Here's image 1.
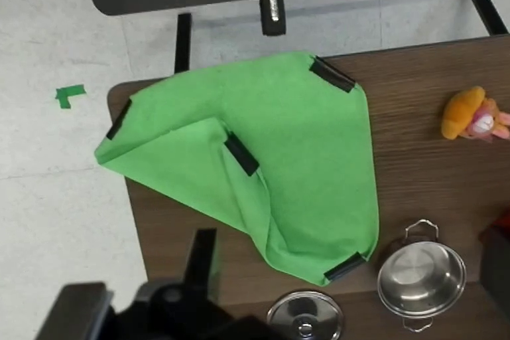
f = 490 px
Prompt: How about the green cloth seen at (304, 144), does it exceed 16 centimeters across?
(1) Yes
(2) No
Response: 1

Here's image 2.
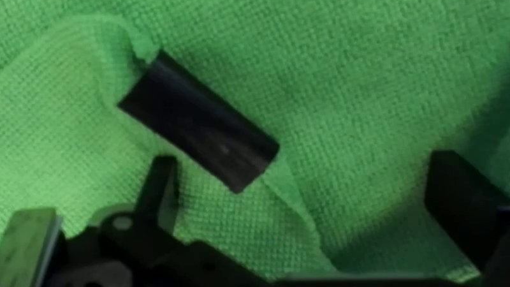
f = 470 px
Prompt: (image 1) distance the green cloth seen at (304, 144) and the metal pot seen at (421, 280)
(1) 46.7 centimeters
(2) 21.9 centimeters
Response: 2

